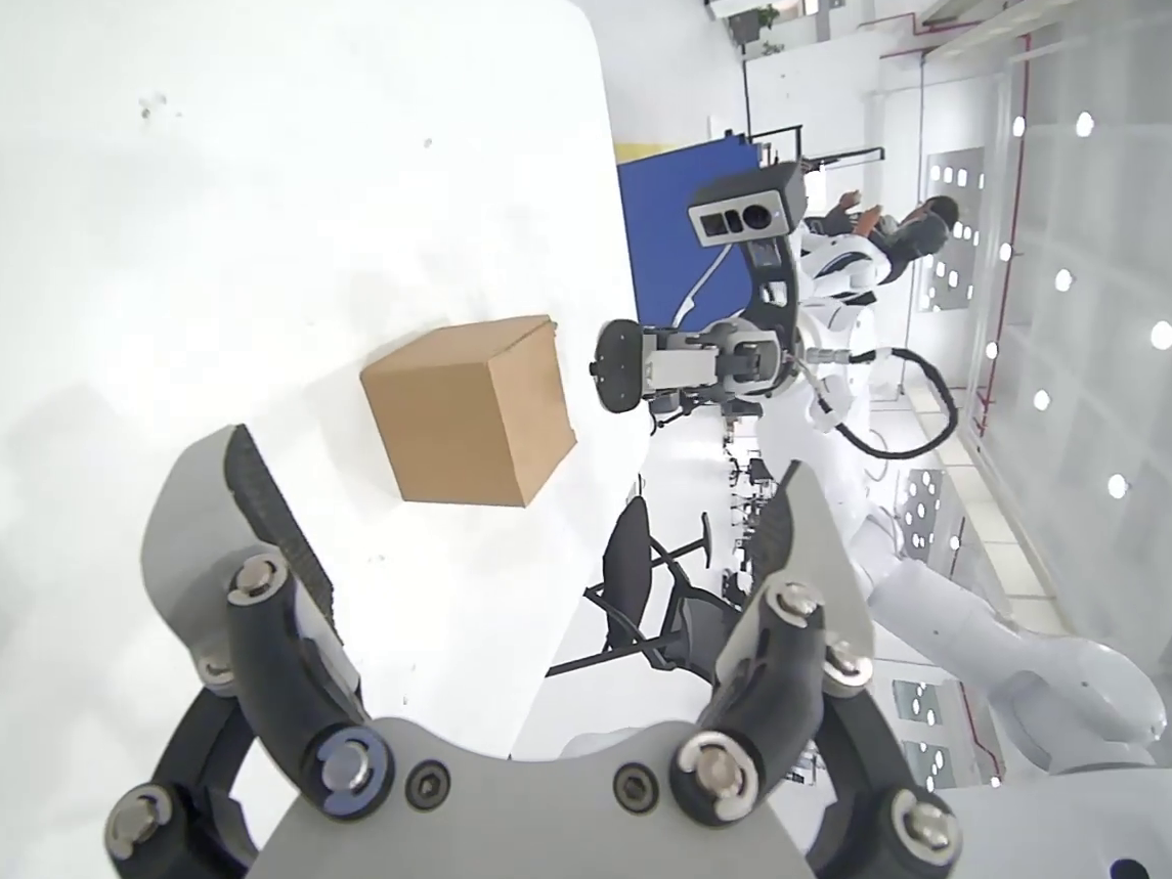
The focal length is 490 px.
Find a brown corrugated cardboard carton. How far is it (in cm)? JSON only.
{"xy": [471, 415], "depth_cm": 24.6}
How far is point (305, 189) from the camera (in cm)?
22.9
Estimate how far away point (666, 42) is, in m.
3.987
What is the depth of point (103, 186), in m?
0.156
